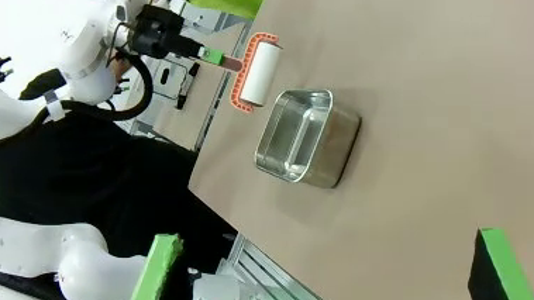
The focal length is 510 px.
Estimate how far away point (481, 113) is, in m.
0.499
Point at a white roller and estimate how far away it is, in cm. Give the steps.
Position in the image: (261, 71)
Endpoints: (250, 103), (270, 43)
Size in pixels = sqrt((270 - 250)^2 + (103 - 43)^2) = 63 px
Real size ≈ 10.3 cm
Depth = focal length * real size / size in pixels = 510 * 10.3 / 63 = 83.4 cm
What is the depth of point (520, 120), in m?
0.452
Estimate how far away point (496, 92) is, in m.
0.491
